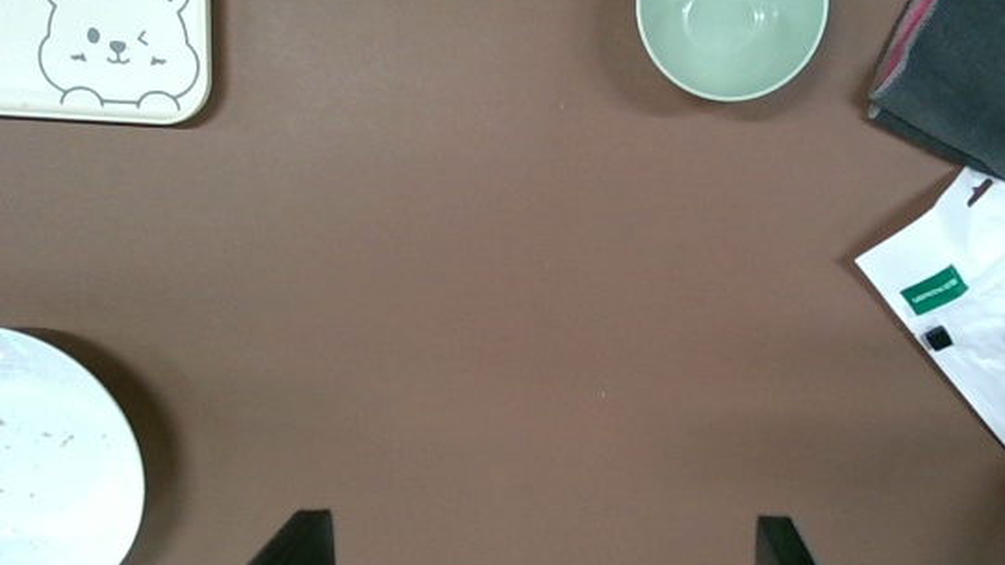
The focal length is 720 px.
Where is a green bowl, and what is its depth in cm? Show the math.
Position in the image: (731, 0)
Endpoints: (636, 2), (827, 2)
Apparent span = 827 - 636 = 191 px
Physical span ≈ 12.2 cm
Depth = focal length * physical span / apparent span = 720 * 12.2 / 191 = 46.0 cm
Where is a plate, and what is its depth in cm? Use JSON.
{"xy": [71, 467], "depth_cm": 54.9}
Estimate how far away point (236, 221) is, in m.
0.530
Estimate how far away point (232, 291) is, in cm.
53.7
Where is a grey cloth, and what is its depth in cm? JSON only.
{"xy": [974, 87], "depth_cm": 48.9}
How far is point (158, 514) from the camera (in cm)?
56.4
